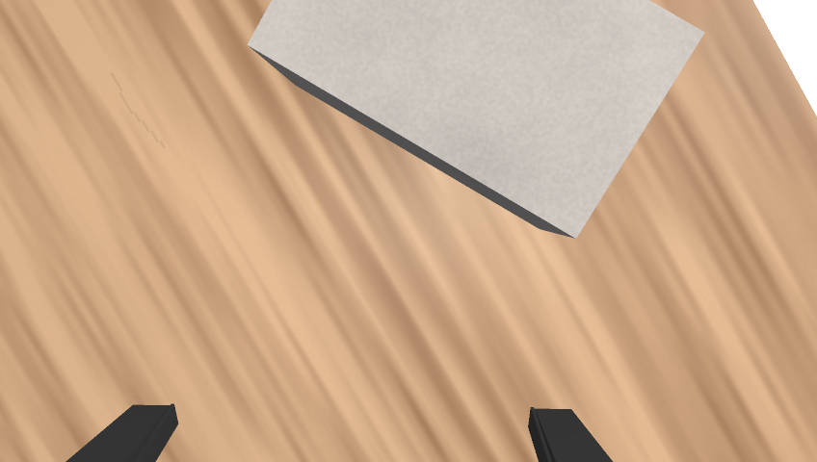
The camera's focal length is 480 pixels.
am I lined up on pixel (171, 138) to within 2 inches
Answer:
no
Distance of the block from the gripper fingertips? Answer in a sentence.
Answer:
The block sits 2.5 inches from the gripper's fingertips.
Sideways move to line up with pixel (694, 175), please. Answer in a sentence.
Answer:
Relative to the jaws, the side-to-side position of pixel (694, 175) is 2.9 inches right.
